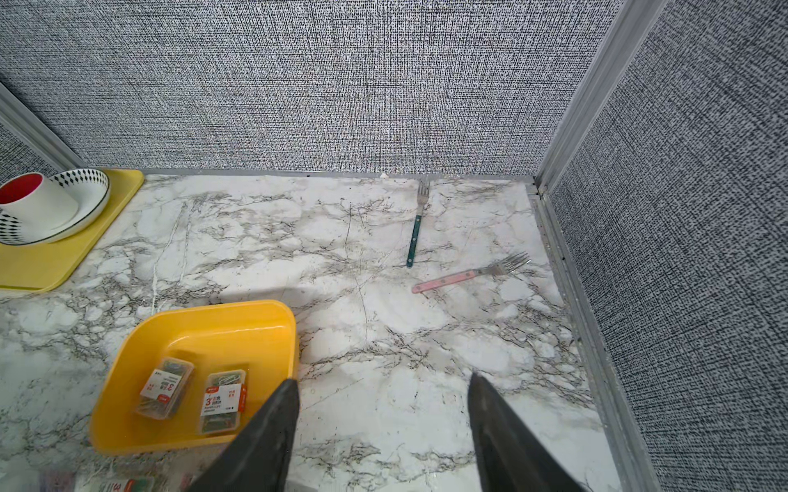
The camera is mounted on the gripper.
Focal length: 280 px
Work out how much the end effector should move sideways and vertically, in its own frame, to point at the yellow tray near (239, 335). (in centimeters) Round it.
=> Left by 24 cm / down by 25 cm
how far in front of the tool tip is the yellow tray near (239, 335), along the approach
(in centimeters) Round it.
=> 27 cm
